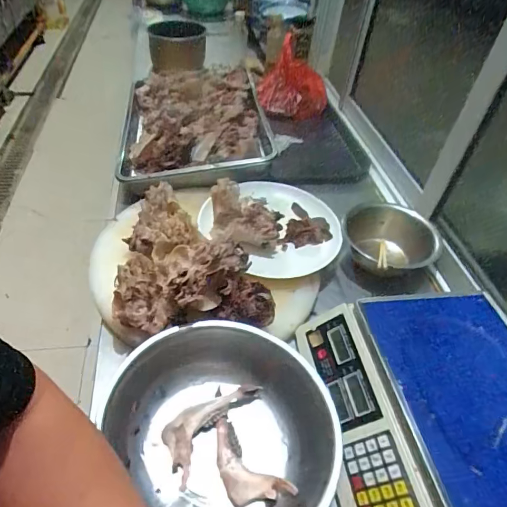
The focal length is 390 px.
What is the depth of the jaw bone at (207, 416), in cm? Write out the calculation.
Edges: (257, 386), (180, 489)
Actual span ≈ 19.1 cm
Span in the image = √((257 − 180)² + (489 − 386)²) = 129 px
Depth = focal length × actual span ÷ span in the image = 390 × 19.1 ÷ 129 = 57.7 cm
